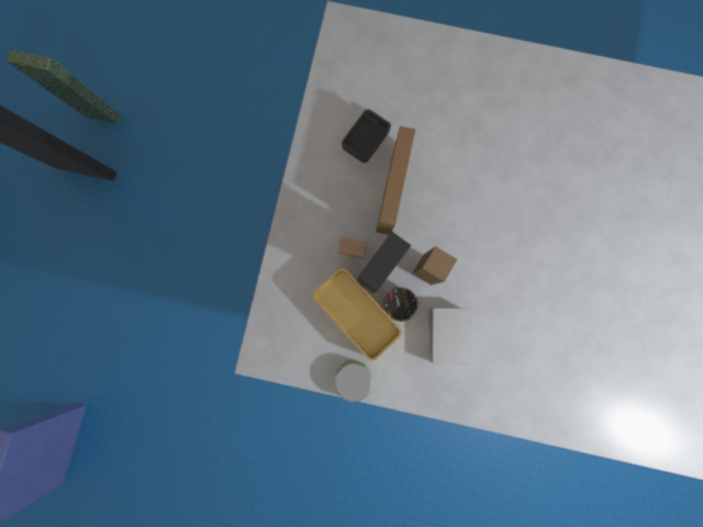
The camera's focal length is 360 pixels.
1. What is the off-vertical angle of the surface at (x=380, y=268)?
90°
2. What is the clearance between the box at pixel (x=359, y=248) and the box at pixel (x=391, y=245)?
0.020 m
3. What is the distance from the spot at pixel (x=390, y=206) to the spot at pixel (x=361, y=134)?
0.242 m
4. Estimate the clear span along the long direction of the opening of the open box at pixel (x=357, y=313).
0.191 m
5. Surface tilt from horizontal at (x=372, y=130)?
0°
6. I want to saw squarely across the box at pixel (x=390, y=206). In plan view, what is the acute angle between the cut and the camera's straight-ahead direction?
78°
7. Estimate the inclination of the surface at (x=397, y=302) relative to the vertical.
90°
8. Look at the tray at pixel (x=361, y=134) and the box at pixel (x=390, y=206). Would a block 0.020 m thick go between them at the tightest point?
yes
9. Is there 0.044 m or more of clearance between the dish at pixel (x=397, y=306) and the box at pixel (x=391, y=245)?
no
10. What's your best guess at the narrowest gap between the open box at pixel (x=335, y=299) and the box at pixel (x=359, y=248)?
0.038 m
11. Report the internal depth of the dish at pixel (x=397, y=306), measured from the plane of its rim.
0.020 m
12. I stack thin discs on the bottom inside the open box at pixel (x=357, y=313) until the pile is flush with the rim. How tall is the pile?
0.050 m
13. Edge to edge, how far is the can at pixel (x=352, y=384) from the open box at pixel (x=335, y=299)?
0.019 m
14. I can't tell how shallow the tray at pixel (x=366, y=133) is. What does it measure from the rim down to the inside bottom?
0.016 m
